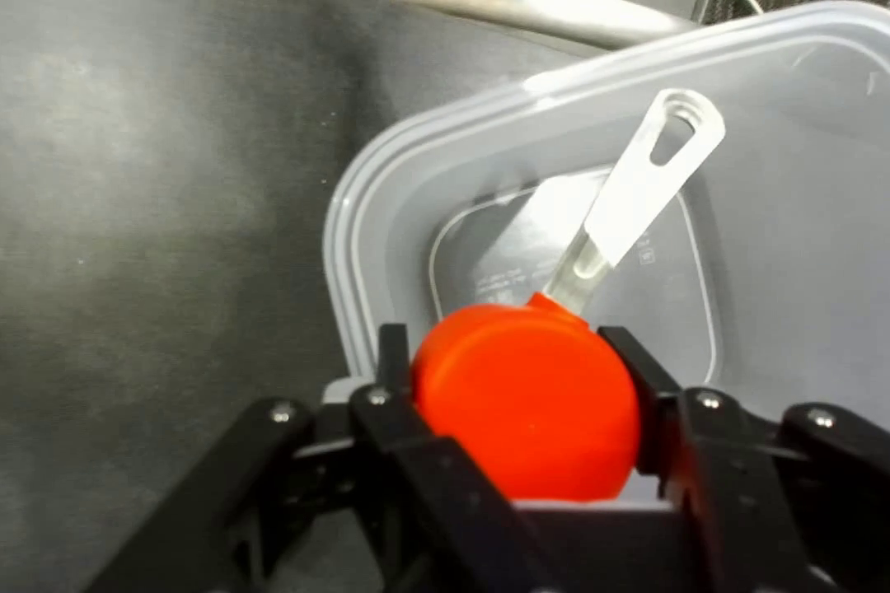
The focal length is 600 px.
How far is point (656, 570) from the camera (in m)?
0.08
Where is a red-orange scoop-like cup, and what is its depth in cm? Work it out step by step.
Pixel: (522, 377)
Edges: (445, 317), (625, 481)
Size in the image = √((625 - 445)² + (481 - 317)²) = 244 px
Physical size ≈ 5.3 cm
Distance = focal length × physical size / size in the image = 600 × 5.3 / 244 = 13.0 cm
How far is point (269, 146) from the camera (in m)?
0.24
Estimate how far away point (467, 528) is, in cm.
8.0
